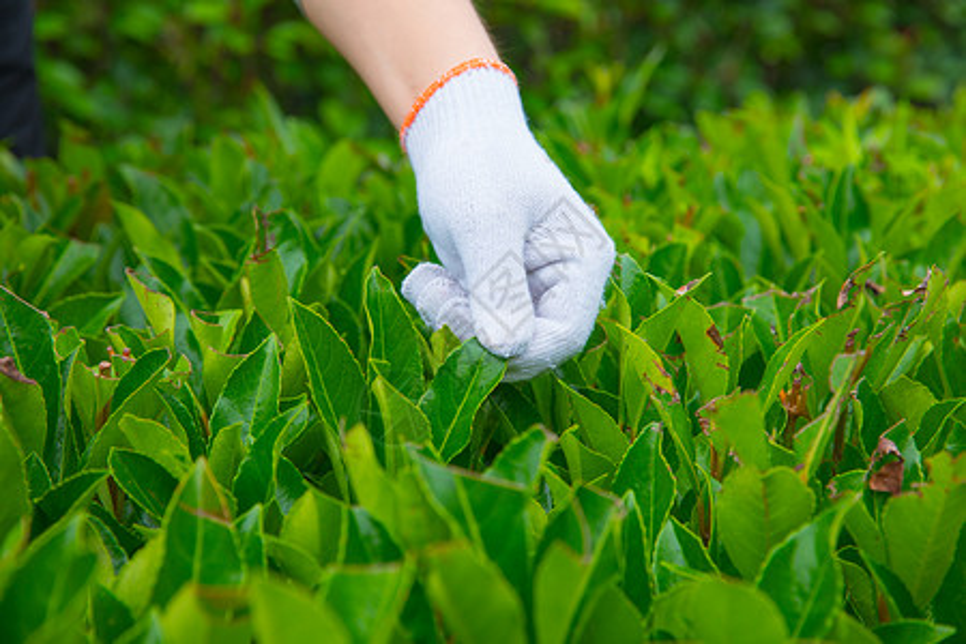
The green leaf at (198, 537) — how wide is it in reality?
Something like 0.032 m.
If you measured the glove cuff at (462, 104) with a tape, what would you get along its longest side?
It comes to about 0.075 m.
How wide is the white cotton glove at (501, 228), for grasping purposes?
Maybe 0.108 m.
What is the true 3D distance from the young light-green leaf at (329, 370) to the white cotton glove at (501, 228)?
Straight line: 0.133 m.
